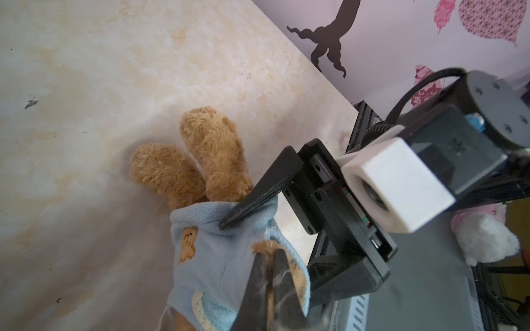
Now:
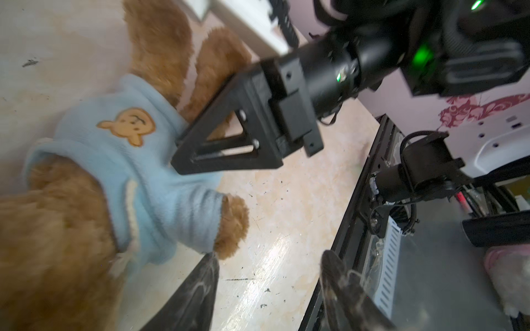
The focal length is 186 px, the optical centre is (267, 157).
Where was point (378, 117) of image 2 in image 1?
[356, 105]
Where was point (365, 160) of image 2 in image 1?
[345, 148]
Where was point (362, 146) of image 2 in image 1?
[342, 136]
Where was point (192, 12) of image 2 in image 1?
moved
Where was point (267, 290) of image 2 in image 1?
hidden
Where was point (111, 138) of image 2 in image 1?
moved
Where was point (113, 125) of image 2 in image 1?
moved
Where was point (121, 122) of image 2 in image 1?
moved
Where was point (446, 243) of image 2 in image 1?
hidden
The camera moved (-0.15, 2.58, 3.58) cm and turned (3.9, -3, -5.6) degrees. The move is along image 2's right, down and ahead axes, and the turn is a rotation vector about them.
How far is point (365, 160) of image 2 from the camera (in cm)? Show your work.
Match in image 1: (345, 148)
Lens distortion: small
With the camera's turn undone = (345, 148) rotated by (-3.9, 3, 5.6) degrees = (357, 169)
Parallax in y = 169 - 160 = 9 px, too small to triangulate
Depth: about 43.9 cm
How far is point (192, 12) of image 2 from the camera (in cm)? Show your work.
Match in image 1: it moved, so can't triangulate
Depth: about 11.4 cm
